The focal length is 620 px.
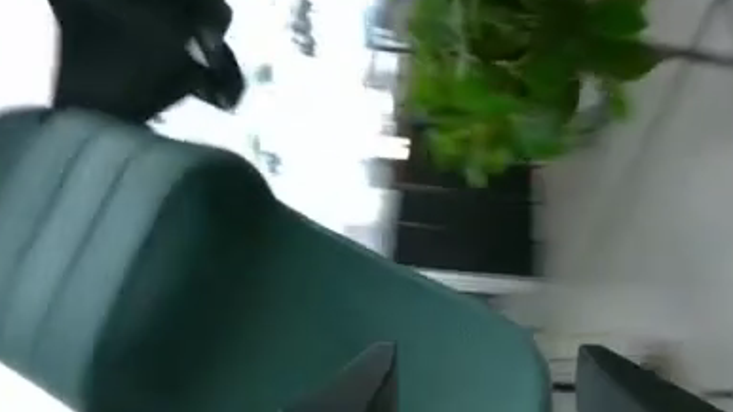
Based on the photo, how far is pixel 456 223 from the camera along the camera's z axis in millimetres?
5413

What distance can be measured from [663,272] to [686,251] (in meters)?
0.28

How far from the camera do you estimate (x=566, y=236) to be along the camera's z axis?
4.95 metres

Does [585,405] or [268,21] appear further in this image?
[268,21]

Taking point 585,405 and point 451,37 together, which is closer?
point 585,405

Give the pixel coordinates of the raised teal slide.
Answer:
(238, 302)

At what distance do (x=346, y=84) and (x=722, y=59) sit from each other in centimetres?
287.6

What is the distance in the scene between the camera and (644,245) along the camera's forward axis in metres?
3.32

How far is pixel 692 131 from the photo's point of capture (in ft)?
9.39

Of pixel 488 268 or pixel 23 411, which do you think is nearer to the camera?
pixel 23 411

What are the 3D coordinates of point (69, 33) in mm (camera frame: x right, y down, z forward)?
(-116, -67, 262)

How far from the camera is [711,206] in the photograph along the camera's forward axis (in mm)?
2601

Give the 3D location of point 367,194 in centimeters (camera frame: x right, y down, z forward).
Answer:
(2.2, -8.6, 514.3)

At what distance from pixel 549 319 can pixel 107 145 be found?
17.410 feet

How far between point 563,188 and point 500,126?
487.0cm

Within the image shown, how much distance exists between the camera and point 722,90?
260.1cm

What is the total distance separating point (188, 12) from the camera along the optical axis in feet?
0.93

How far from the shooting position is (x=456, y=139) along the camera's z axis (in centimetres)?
45.9
